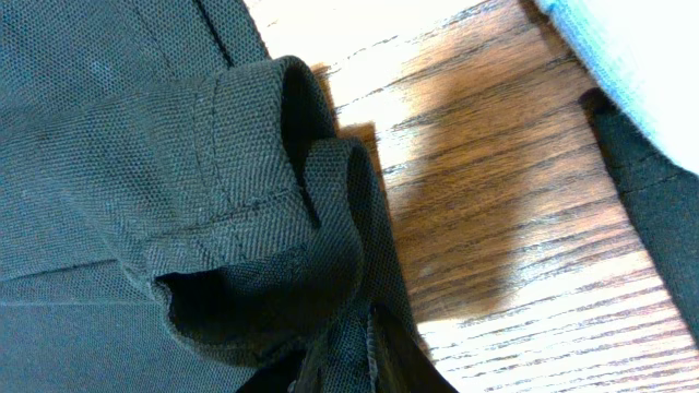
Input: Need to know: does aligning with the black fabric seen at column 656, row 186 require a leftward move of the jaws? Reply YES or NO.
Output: NO
